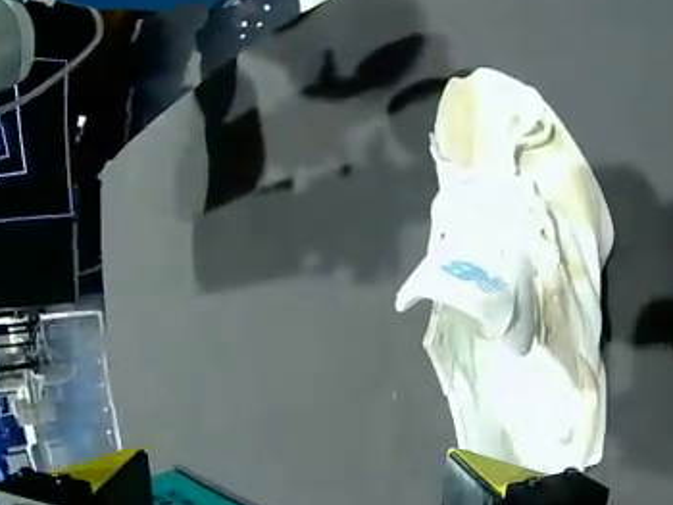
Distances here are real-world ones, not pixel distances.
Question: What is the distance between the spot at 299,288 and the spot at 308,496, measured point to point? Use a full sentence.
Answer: The Euclidean distance from the spot at 299,288 to the spot at 308,496 measures 0.234 m.

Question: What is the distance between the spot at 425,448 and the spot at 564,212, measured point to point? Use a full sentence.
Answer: A straight line from the spot at 425,448 to the spot at 564,212 would be 0.224 m long.

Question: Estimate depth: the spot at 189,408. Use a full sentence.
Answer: Seen from the camera, the spot at 189,408 lies at a depth of 0.552 m.

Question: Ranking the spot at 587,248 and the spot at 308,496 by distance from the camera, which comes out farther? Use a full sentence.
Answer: Out of the spot at 587,248 and the spot at 308,496, the one further from the camera is the spot at 308,496.

